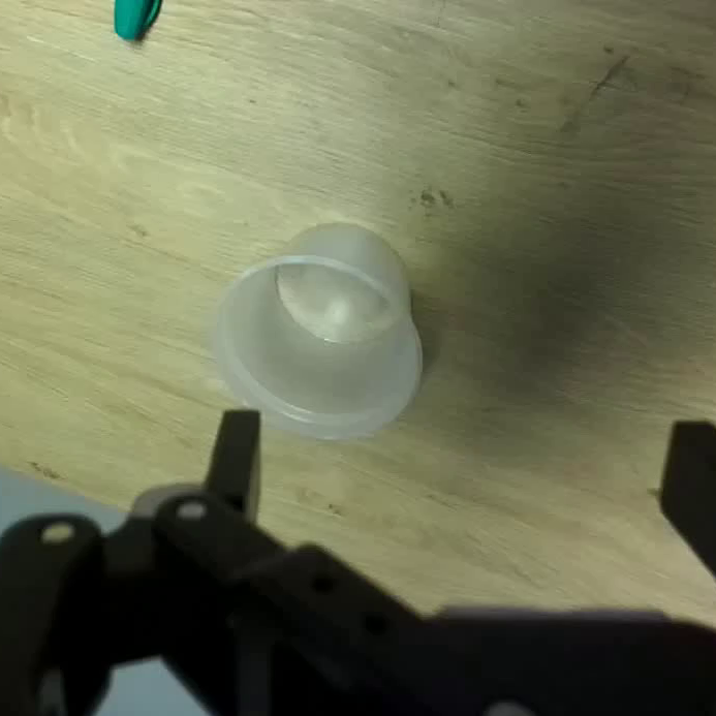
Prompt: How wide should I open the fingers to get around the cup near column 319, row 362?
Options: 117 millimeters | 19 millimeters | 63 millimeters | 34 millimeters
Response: 117 millimeters

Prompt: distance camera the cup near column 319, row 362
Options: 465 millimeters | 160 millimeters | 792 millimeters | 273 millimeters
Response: 465 millimeters

